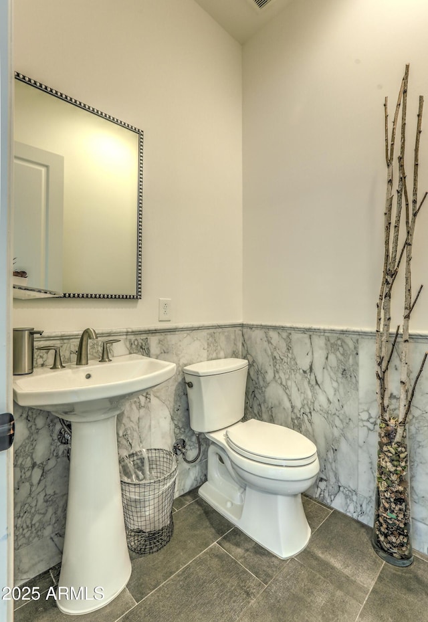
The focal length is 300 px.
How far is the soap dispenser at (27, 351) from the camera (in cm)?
109.0
